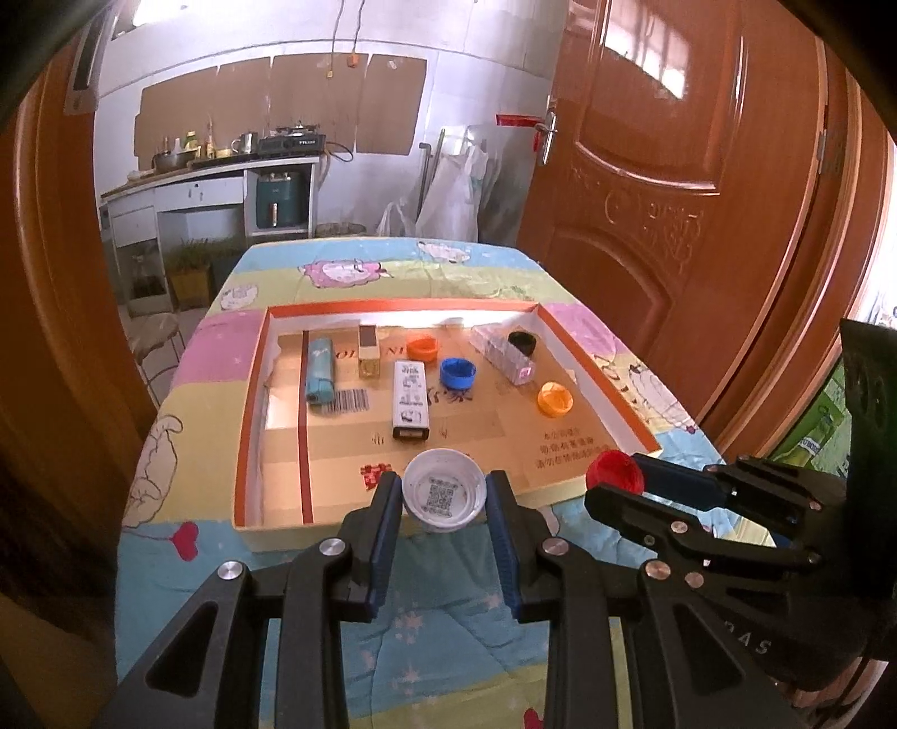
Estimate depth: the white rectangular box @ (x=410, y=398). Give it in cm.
25.0 centimeters
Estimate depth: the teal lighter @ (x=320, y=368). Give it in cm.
26.1 centimeters
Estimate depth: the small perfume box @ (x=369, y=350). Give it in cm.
28.2 centimeters
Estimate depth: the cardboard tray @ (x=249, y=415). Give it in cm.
20.5 centimeters
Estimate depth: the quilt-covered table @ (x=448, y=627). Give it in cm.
15.2 centimeters
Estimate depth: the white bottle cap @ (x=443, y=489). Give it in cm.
12.5 centimeters
